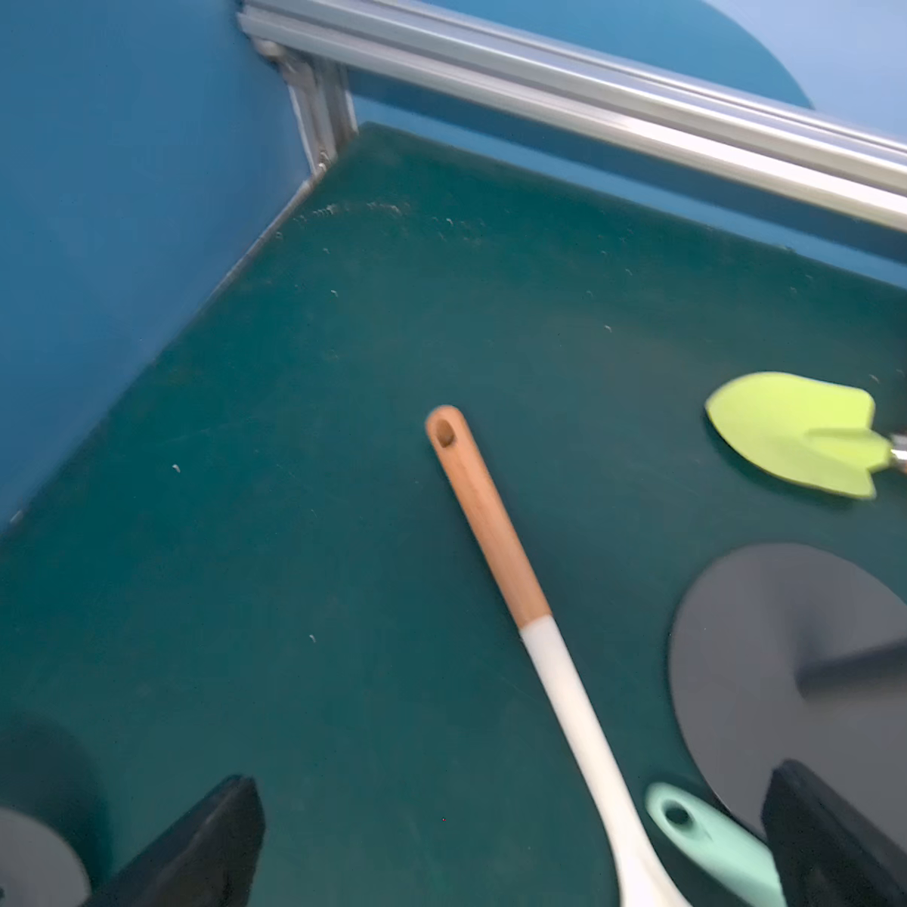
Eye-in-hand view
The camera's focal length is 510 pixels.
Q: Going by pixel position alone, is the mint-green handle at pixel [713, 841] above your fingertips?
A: no
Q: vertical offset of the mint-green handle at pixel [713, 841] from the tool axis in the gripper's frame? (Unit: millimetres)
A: down 123 mm
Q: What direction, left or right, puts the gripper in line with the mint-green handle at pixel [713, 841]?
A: right
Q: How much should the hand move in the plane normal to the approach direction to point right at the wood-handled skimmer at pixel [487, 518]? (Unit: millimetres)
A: left 11 mm and down 39 mm
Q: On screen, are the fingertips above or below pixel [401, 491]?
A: below
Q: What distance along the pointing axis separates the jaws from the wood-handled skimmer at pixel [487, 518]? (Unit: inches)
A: about 6.2 in
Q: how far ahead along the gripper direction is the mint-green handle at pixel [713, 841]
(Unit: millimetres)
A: about 61 mm
